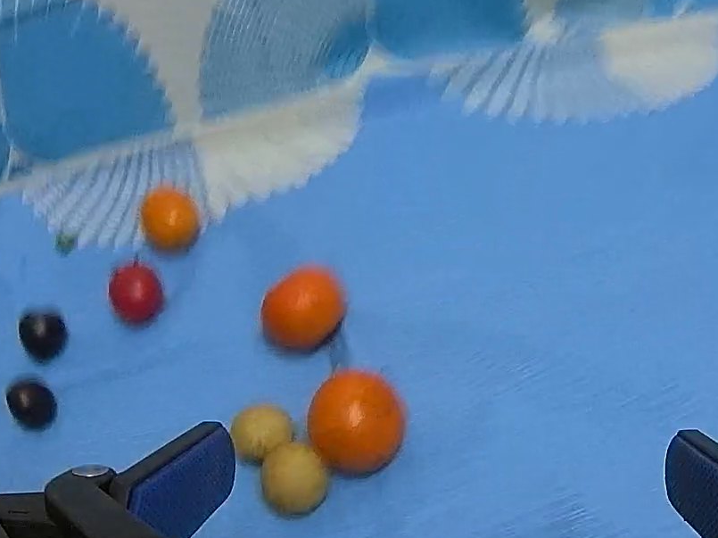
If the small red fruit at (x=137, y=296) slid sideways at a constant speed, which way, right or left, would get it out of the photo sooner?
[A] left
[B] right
[A] left
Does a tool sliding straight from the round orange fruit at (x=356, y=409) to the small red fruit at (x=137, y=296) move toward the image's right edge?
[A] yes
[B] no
[B] no
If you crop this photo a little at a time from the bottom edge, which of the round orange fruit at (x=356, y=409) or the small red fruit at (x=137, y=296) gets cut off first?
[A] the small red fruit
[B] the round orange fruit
[B] the round orange fruit
